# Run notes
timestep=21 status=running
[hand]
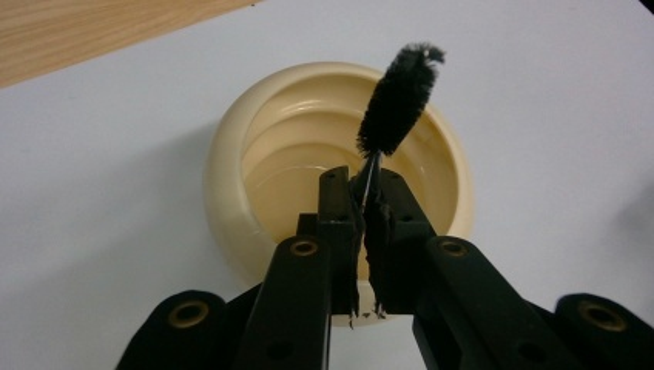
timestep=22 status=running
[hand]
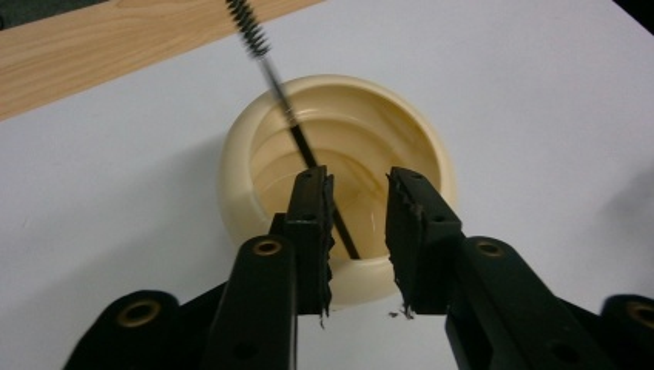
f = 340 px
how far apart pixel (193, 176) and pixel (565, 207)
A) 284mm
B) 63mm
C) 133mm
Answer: A)
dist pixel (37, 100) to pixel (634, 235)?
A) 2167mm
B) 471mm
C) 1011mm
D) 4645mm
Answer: B)
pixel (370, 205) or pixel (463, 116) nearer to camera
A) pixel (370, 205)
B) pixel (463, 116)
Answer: A)
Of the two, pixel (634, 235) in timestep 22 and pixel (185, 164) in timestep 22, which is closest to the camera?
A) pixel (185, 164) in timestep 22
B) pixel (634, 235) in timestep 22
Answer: A)
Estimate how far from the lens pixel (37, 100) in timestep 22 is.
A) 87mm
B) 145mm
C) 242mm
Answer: C)
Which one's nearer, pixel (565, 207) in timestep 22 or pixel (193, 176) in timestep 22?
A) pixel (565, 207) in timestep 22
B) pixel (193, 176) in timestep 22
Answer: B)
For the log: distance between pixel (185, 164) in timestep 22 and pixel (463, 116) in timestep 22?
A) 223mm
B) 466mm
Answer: A)
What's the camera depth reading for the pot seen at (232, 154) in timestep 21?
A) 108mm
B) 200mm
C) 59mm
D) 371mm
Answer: A)
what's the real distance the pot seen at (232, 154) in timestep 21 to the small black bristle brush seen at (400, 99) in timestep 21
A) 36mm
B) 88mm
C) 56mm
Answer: C)
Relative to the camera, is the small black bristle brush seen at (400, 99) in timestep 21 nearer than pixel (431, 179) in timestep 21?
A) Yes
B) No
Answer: A)
